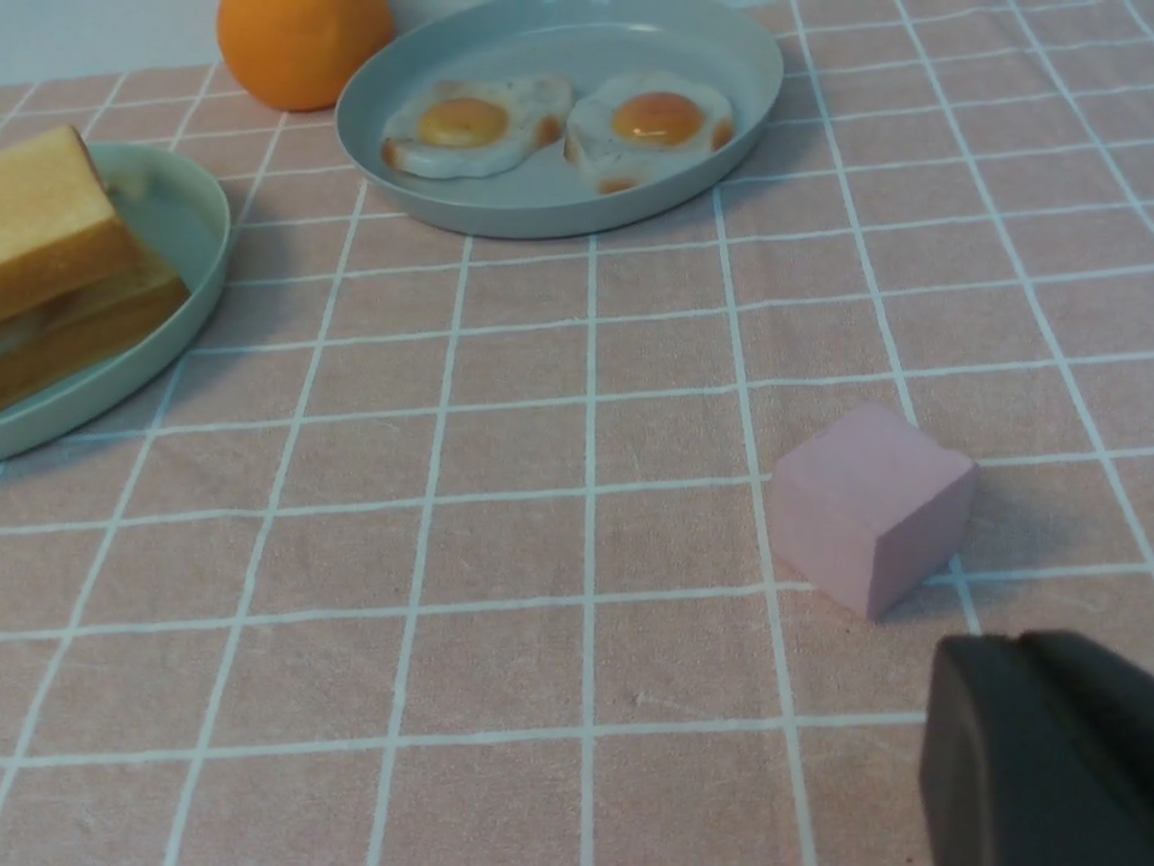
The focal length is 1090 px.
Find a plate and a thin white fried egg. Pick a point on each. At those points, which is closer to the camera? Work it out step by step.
Plate: pixel (583, 40), depth ≈ 52.1 cm
Thin white fried egg: pixel (471, 128), depth ≈ 46.3 cm
Depths: 46.3 < 52.1
Closer: thin white fried egg
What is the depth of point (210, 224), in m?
0.438
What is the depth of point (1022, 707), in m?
0.095
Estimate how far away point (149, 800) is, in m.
0.265
